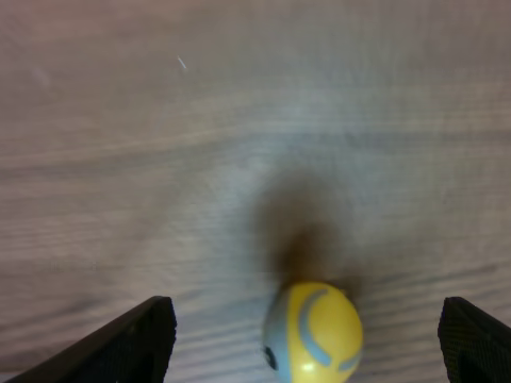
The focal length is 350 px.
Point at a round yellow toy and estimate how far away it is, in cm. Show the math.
Pixel: (312, 325)
Edge pixels: (264, 332), (362, 332)
Span in the image = 362 - 264 = 98 px
Physical span: about 5.2 cm
Distance = focal length * physical span / span in the image = 350 * 5.2 / 98 = 18.6 cm
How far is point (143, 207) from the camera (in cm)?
22.8
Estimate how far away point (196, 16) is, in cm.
22.8
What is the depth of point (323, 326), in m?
0.17
